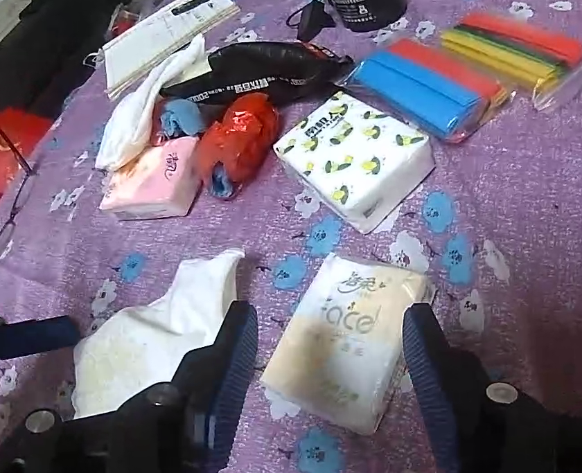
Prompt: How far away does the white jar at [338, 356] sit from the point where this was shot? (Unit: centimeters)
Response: Not in view

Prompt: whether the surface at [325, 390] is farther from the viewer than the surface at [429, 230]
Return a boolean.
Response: False

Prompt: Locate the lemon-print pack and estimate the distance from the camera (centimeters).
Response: [355, 160], 19.5 cm

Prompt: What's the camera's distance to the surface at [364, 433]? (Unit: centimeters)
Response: 14.1

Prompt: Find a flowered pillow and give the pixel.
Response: Can't see any flowered pillow

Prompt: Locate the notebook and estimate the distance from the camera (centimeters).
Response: [168, 35], 48.8 cm

